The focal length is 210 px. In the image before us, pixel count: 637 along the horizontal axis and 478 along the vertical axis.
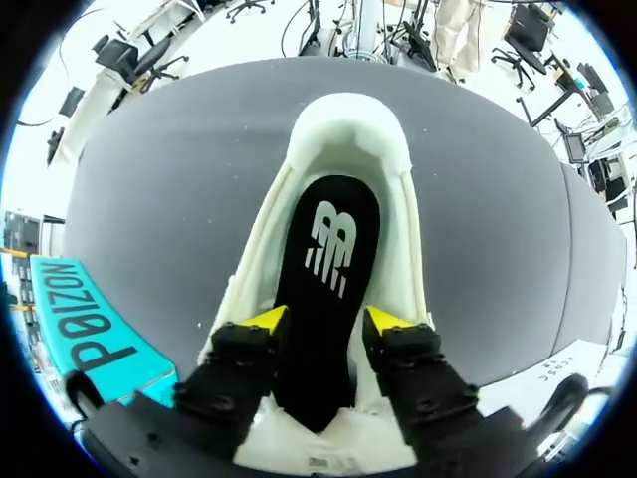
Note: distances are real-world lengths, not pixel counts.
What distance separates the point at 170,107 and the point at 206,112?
0.336 feet

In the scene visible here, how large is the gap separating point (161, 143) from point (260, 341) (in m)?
0.300

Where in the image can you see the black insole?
[329,268]

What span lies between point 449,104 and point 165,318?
0.428 meters

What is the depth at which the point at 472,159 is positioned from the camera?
0.177 m

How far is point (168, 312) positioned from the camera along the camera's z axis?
0.180m

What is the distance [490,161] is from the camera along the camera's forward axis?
17.5 centimetres

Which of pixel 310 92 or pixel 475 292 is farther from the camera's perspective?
pixel 310 92

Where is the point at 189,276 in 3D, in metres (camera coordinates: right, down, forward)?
(-0.138, 0.043, 0.183)

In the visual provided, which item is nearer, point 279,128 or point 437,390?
point 437,390

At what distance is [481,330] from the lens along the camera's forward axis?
0.510ft

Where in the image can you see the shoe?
(347, 125)

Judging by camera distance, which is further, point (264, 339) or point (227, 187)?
point (227, 187)

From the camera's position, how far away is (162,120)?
219 millimetres

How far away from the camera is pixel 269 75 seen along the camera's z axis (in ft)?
0.688

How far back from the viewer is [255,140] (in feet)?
0.641

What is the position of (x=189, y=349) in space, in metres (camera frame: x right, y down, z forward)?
(-0.149, 0.128, 0.173)

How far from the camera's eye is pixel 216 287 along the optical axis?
0.179 metres

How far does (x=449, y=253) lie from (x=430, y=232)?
2.8cm
